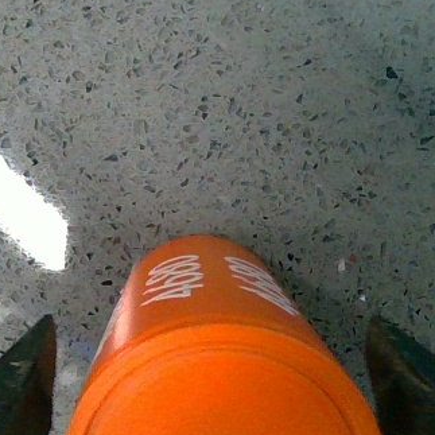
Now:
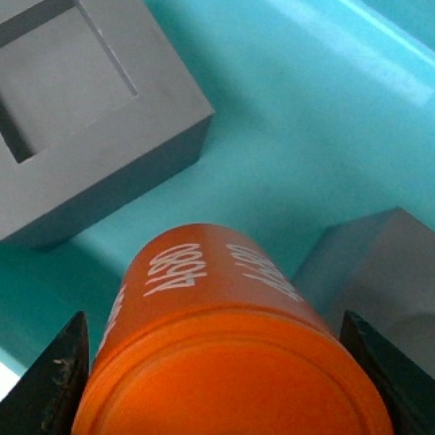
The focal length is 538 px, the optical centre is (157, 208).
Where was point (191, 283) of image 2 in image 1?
moved
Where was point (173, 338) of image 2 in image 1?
moved
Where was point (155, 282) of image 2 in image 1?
moved
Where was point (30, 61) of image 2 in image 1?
out of view
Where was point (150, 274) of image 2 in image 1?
moved
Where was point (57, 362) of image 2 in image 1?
on the gripper
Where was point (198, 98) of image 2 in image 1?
out of view
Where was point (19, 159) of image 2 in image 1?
out of view
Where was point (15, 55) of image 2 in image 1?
out of view
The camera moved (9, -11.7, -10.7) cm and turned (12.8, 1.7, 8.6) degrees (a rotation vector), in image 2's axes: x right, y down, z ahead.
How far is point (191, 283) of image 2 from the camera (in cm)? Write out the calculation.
Match in image 1: it moved, so can't triangulate
Estimated depth ≈ 8.7 cm
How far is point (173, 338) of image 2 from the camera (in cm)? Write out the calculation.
Match in image 1: it moved, so can't triangulate
Estimated depth ≈ 7.1 cm
